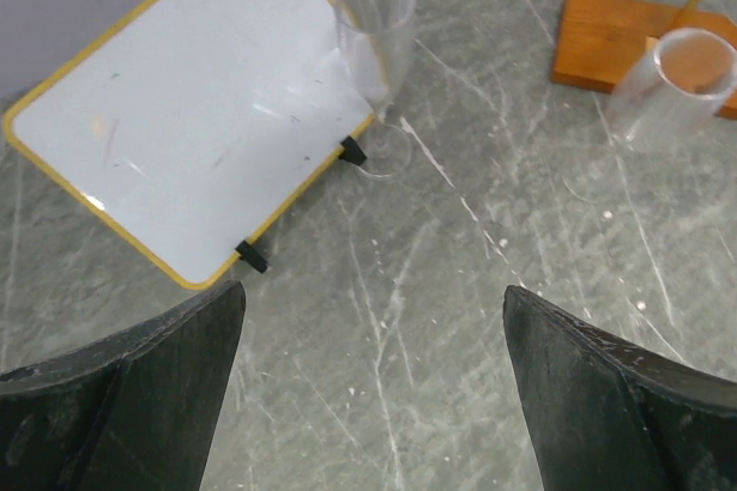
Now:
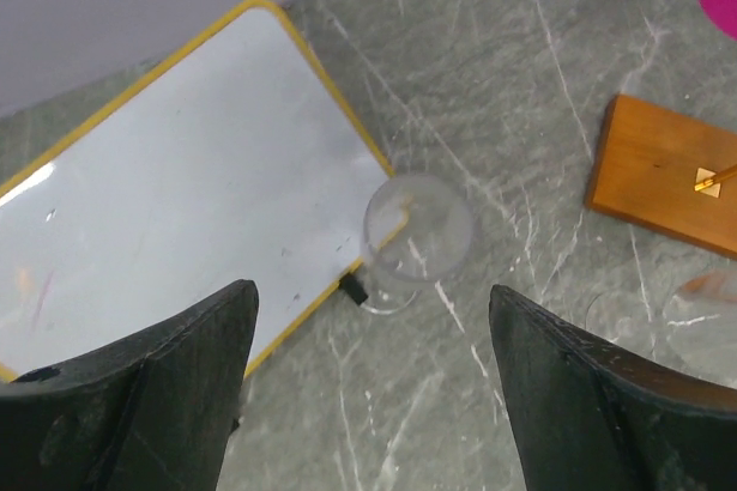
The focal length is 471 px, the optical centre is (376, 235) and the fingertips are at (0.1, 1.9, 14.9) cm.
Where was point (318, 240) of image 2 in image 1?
[320, 111]
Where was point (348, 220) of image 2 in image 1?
[344, 97]
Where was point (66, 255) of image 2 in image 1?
[126, 109]
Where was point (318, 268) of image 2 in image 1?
[322, 134]
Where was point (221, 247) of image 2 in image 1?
[242, 111]
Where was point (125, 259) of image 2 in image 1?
[170, 115]
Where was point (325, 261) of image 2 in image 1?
[328, 129]
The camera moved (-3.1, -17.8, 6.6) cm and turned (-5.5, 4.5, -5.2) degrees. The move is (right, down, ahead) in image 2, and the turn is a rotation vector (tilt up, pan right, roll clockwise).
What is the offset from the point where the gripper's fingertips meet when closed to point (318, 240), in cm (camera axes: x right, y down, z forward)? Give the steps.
Same point in image 1: (320, 111)
Lens distortion: small
With the camera's turn undone = (320, 111) rotated by (5.5, -4.5, 5.2) degrees = (294, 53)
Disparity in y = 53 - 240 = -187 px
Pixels from centre = 53 - 235 = -182 px
Depth = (focal length * move down - pixels from centre * move ahead) / disparity = (471 * (-17.8) - (-182) * 6.6) / (-187) = (-8383.8 - (-1201.2)) / (-187) = -7182.6 / (-187) = 38.4 cm
Right of the camera = (x - centre x) * depth / focal length = (318 - 376) * 38.4 / 471 = -4.7 cm
Down from the camera = (y - centre y) * depth / focal length = (240 - 235) * 38.4 / 471 = 0.4 cm
From the fingertips = (right, down, depth) - fingertips = (-4.7, 0.4, 38.4) - (0.1, 1.9, 14.9) = (-4.8, -1.5, 23.5) cm
If I closed now, would that point be between the fingertips? no
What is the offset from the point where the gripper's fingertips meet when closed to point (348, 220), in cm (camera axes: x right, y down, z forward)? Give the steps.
Same point in image 1: (344, 97)
Lens distortion: small
With the camera's turn undone = (344, 97) rotated by (5.5, -4.5, 5.2) degrees = (320, 41)
Disparity in y = 41 - 220 = -179 px
Pixels from centre = 41 - 235 = -194 px
Depth = (focal length * move down - pixels from centre * move ahead) / disparity = (471 * (-17.8) - (-194) * 6.6) / (-179) = (-8383.8 - (-1280.4)) / (-179) = -7103.4 / (-179) = 39.7 cm
Right of the camera = (x - centre x) * depth / focal length = (348 - 376) * 39.7 / 471 = -2.4 cm
Down from the camera = (y - centre y) * depth / focal length = (220 - 235) * 39.7 / 471 = -1.3 cm
From the fingertips = (right, down, depth) - fingertips = (-2.4, -1.3, 39.7) - (0.1, 1.9, 14.9) = (-2.5, -3.2, 24.8) cm
If I closed now, would that point be between the fingertips? no
